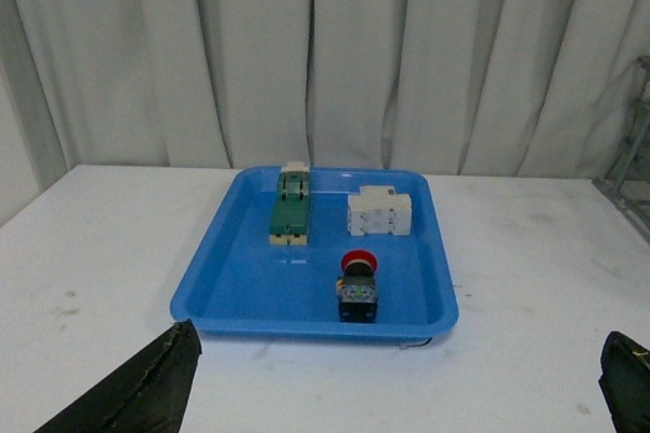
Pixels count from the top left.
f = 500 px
### How far should the end effector advance along its axis to be level with the button at (356, 285) (mm)?
301

### am i left of the blue tray at (254, 290)
No.

### How much approach distance remains between the fingertips and the blue tray at (254, 290) (mm)?
333

